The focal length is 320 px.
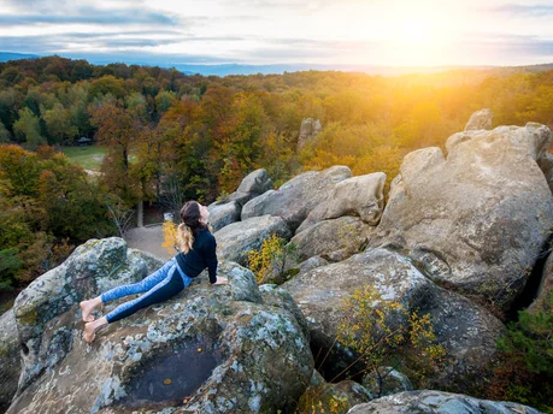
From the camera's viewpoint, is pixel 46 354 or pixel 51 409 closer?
pixel 51 409

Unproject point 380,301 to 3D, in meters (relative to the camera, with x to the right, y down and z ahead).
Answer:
(2.73, 2.49, 8.68)

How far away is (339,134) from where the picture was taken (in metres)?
38.9

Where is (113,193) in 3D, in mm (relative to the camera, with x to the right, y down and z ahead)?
(-19379, -1692, 38471)

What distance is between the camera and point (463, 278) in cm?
1040

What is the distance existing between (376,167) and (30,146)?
7885cm

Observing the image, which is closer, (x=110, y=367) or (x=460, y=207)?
(x=110, y=367)

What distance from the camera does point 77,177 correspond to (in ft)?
120

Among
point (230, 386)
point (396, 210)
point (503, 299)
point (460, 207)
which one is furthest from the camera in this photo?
point (396, 210)

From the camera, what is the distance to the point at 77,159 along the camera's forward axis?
230 ft

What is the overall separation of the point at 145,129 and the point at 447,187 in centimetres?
3651

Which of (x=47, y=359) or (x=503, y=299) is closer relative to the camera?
(x=47, y=359)

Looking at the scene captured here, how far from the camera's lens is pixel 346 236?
15.0 m

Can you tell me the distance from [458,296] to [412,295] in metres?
1.94

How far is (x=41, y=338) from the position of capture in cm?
631

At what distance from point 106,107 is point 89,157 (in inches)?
1581

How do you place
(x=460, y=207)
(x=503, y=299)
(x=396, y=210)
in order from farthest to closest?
(x=396, y=210)
(x=460, y=207)
(x=503, y=299)

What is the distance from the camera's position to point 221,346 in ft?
17.5

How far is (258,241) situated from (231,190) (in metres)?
23.7

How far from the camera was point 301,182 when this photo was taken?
74.5 ft

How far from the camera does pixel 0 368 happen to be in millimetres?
7967

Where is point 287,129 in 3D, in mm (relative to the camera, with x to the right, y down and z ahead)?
(1814, -13198, 54620)

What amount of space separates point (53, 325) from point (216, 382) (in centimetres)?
366
